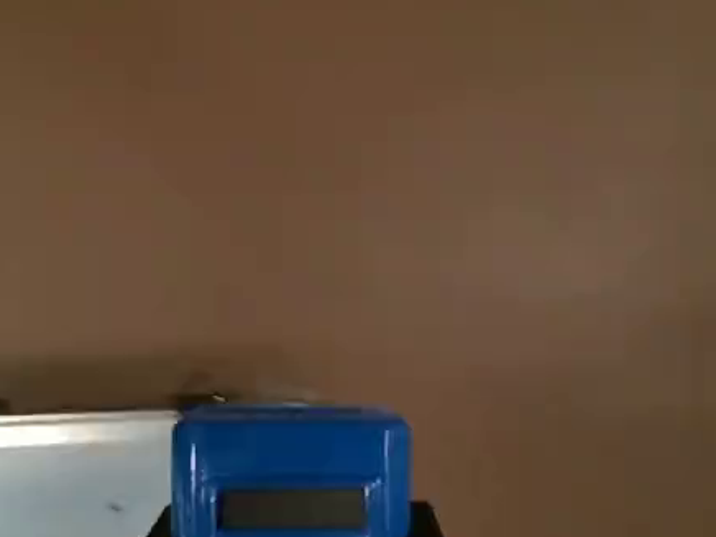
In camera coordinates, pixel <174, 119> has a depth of 32 cm.
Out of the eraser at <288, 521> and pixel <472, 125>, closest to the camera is the eraser at <288, 521>.
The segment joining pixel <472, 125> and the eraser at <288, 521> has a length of 25 cm.
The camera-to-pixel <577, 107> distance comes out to 34 cm.
